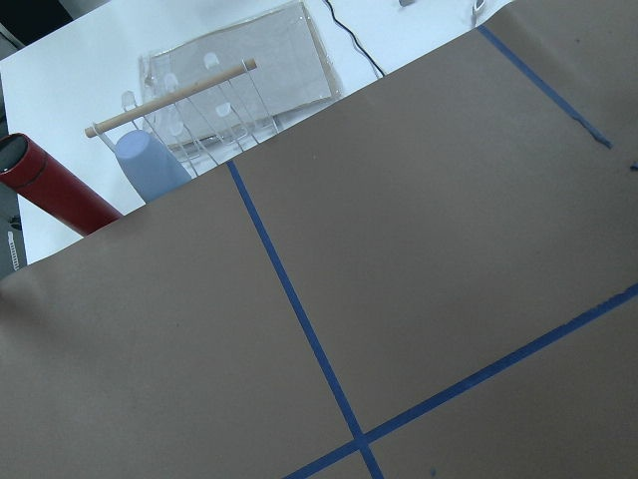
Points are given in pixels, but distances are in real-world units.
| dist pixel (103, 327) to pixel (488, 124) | 54 centimeters |
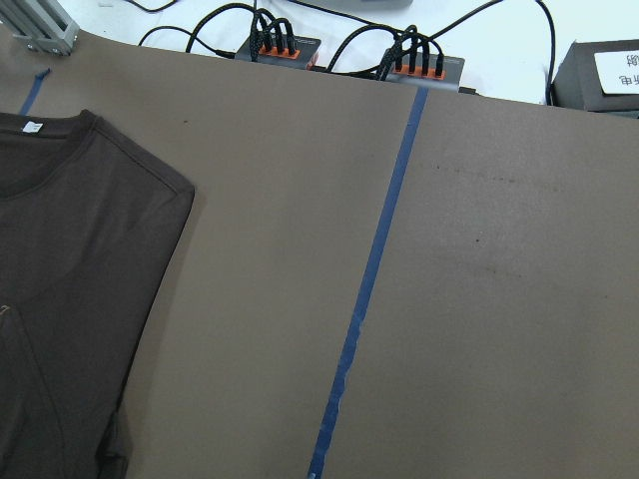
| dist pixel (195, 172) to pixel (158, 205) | 5 centimeters |
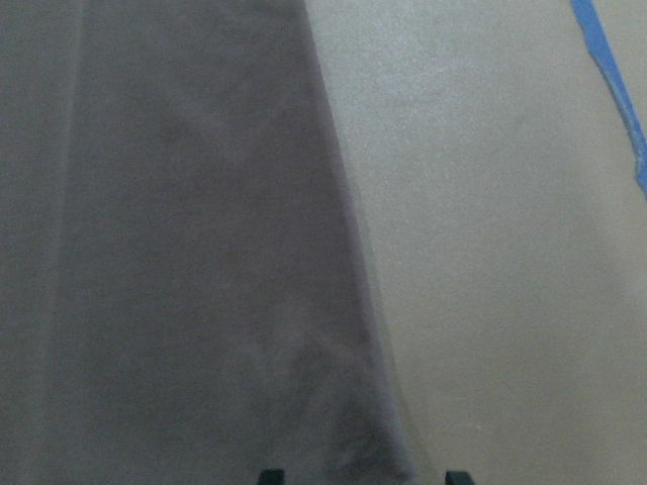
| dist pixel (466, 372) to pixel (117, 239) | 15 centimeters |
